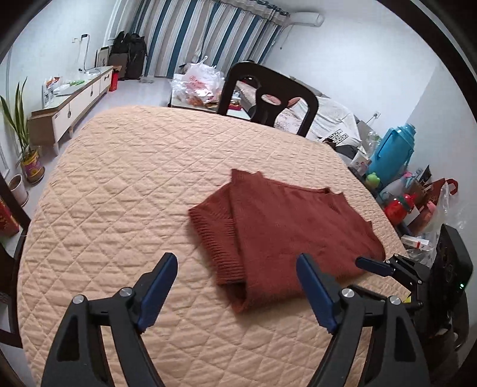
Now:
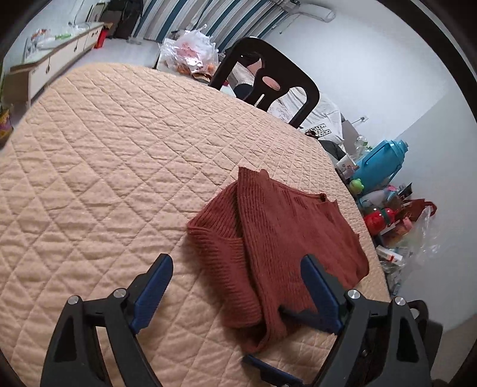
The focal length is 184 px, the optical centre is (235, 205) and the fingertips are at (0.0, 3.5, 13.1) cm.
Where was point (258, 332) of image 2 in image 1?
[244, 294]
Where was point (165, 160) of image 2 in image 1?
[175, 172]
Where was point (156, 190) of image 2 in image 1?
[168, 191]
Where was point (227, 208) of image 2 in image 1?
[222, 200]
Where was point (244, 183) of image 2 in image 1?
[237, 181]
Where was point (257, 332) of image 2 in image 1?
[243, 294]
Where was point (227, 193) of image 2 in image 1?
[222, 190]
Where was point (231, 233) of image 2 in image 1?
[225, 216]
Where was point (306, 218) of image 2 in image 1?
[303, 208]
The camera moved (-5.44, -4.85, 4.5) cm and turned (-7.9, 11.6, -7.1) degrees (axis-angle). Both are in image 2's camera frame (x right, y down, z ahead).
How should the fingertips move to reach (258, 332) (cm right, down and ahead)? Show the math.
Same point in image 1: (244, 294)
Lens distortion: too large to triangulate
Estimated depth ≈ 13.7 cm
Right of the camera ≈ 2.1 cm
Down from the camera ≈ 11.6 cm
Offset = (right, down, depth) - fingertips = (2.1, 11.6, 13.7) - (0.0, 3.5, 13.1) = (2.1, 8.1, 0.6) cm
If I closed now, would that point be between the fingertips? no
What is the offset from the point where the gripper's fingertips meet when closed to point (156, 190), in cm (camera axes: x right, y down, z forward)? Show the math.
Same point in image 1: (168, 191)
Lens distortion: small
With the camera's turn undone = (168, 191) rotated by (7.9, -11.6, 7.1) degrees = (124, 150)
Shift in y = 150 - 190 = -40 px
Pixels from centre = 150 - 205 = -55 px
Depth = (focal length · move down - pixels from centre · move ahead) / shift = (184 · (-4.85) - (-55) · 4.5) / (-40) = (-892.4 - (-247.5)) / (-40) = -644.9 / (-40) = 16.1 cm
Right of the camera ≈ -7.3 cm
Down from the camera ≈ -1.4 cm
Offset = (right, down, depth) - fingertips = (-7.3, -1.4, 16.1) - (0.0, 3.5, 13.1) = (-7.3, -4.9, 3.0) cm
If I closed now, would that point be between the fingertips? no
